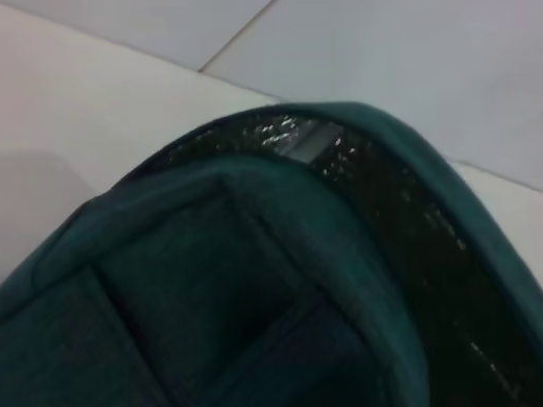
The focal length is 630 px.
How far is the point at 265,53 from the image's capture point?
449 millimetres

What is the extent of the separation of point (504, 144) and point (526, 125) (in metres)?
0.038

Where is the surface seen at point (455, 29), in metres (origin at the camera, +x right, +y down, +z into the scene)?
(0.136, -0.128, 0.479)

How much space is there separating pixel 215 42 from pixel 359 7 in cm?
9.8

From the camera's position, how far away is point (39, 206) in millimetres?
301

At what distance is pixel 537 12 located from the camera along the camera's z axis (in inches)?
19.01

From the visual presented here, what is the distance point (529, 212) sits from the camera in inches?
32.29

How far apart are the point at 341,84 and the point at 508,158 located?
1.032 ft

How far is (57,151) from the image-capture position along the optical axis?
1.069 ft

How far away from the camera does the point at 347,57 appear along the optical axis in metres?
0.477

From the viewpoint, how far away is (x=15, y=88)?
1.072 feet

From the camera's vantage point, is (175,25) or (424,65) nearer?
(175,25)

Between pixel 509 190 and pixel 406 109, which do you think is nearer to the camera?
pixel 406 109

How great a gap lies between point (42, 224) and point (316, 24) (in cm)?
23.4

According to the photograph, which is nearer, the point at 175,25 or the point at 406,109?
the point at 175,25

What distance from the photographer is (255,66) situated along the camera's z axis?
0.460m

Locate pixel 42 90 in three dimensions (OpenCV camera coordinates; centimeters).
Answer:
(-12.2, -6.0, 33.9)

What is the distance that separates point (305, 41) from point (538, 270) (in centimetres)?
45.5

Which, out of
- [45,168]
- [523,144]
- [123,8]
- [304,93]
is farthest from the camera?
[523,144]

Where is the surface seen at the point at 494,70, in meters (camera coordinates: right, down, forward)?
(0.187, -0.112, 0.546)

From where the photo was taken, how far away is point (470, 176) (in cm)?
72.6

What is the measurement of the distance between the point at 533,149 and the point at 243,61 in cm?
42.1

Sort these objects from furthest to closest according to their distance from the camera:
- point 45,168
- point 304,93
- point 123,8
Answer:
point 304,93, point 123,8, point 45,168
